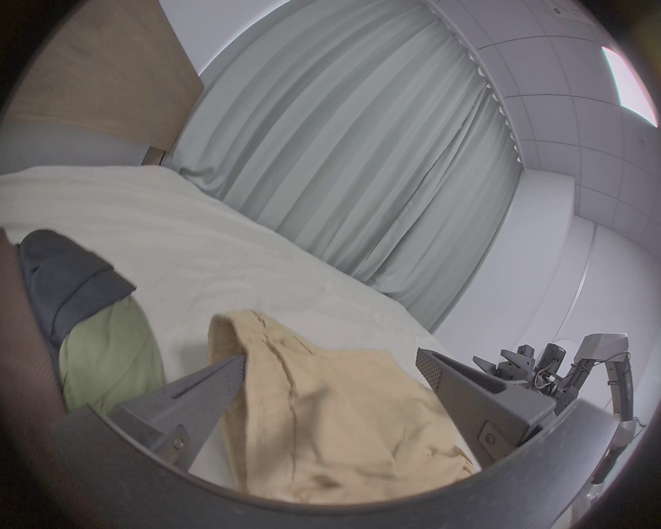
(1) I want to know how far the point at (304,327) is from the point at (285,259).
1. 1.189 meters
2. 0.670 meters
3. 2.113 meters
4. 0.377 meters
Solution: 4
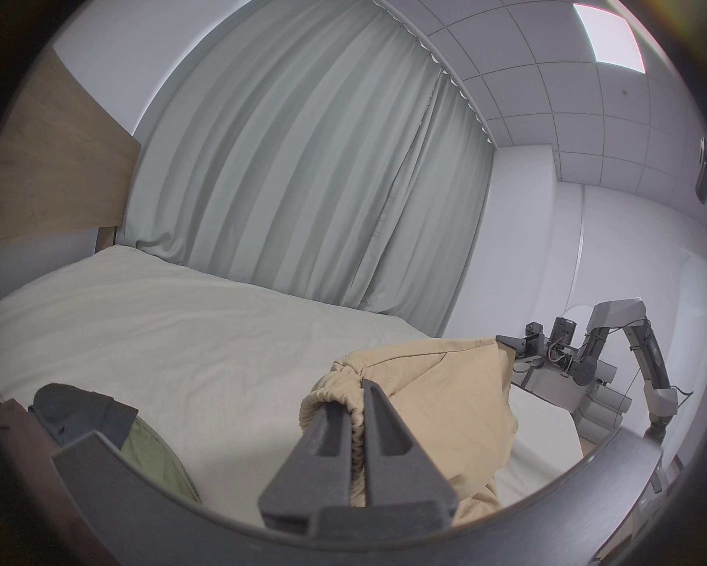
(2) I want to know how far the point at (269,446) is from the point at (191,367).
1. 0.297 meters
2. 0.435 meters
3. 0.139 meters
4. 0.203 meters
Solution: 4
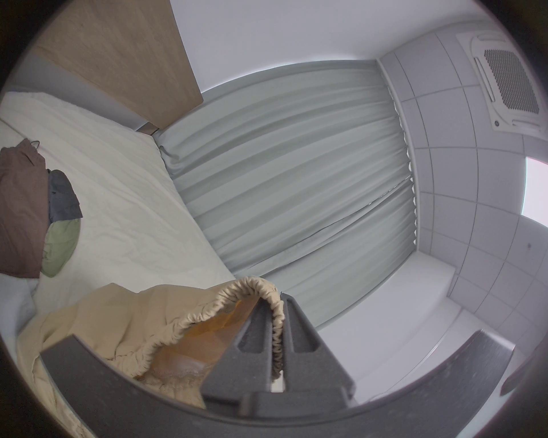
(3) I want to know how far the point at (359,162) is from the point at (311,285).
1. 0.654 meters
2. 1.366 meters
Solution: 2
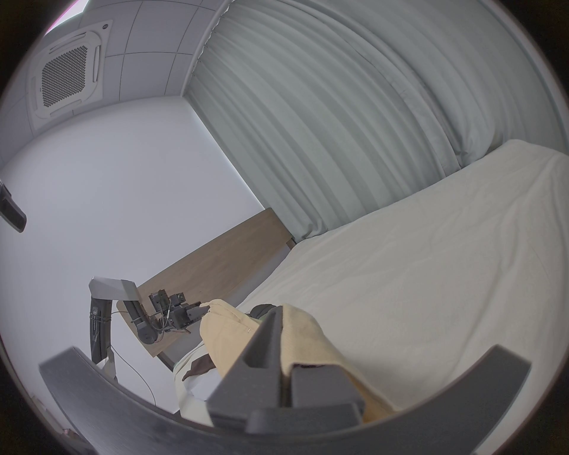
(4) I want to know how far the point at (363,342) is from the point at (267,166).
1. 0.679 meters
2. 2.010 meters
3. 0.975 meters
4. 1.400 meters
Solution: 4
